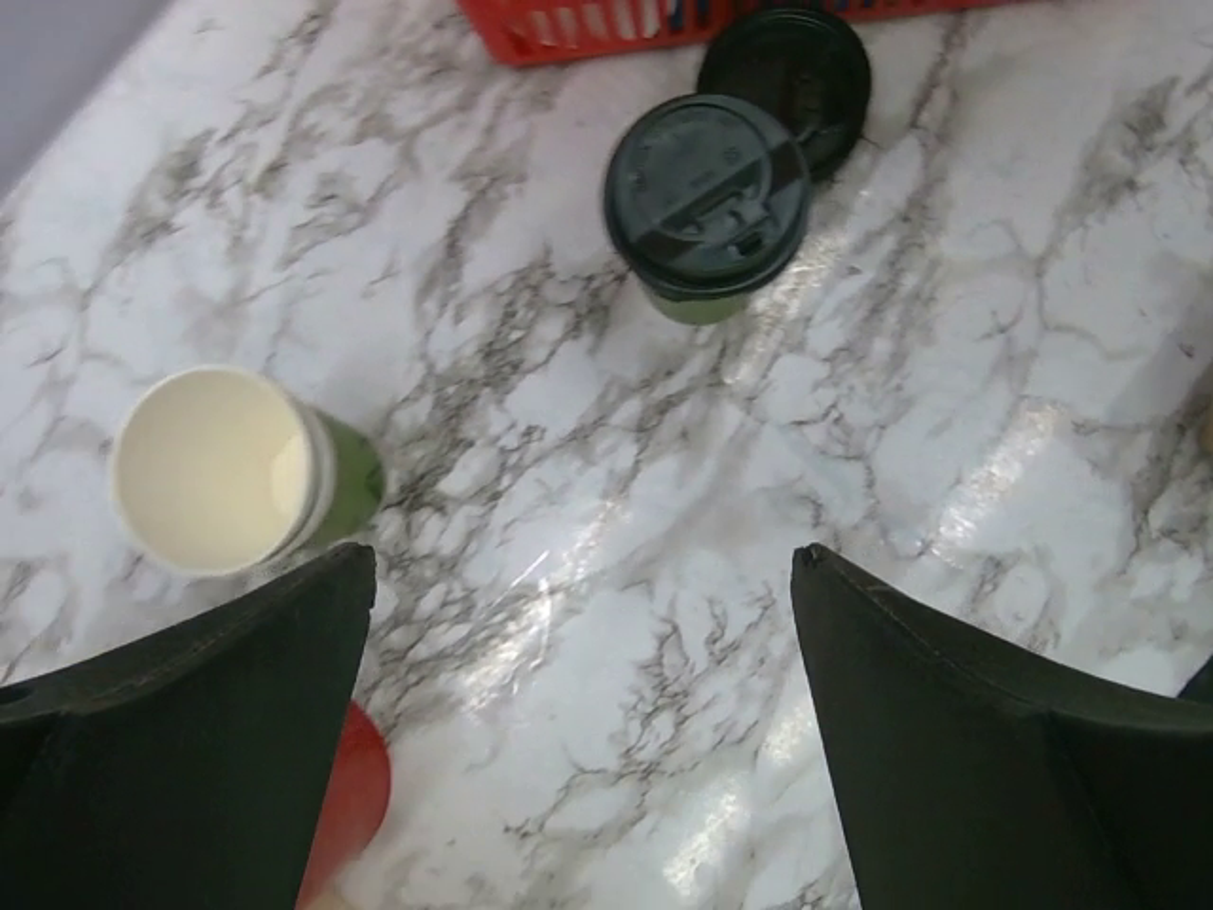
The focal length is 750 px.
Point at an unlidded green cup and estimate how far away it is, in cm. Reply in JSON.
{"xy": [234, 474], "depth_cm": 37.1}
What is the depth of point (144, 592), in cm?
43.6
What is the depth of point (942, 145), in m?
0.418
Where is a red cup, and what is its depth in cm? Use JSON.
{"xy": [361, 782], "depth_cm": 38.2}
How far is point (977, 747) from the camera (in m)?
0.074
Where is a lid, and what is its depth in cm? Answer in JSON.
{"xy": [706, 194], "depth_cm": 30.7}
